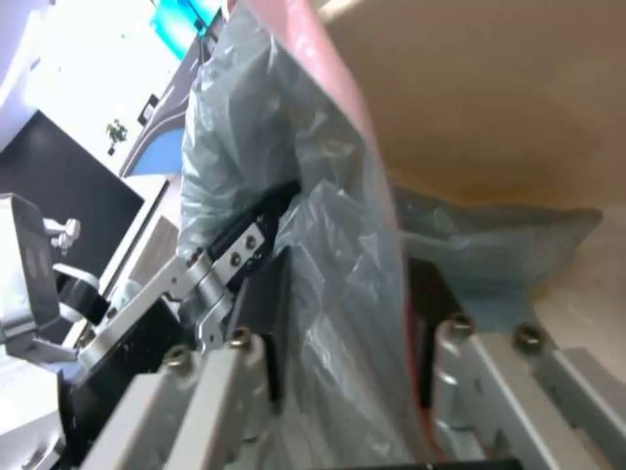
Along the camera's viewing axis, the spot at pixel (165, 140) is 5.49 metres out.
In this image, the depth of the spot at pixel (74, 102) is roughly 5.37 metres.
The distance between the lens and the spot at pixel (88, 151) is 5.63 metres.
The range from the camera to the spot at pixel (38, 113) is 5.24 metres.
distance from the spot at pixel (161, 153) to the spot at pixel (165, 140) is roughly 0.20 metres
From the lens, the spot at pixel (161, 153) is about 5.55 metres away.
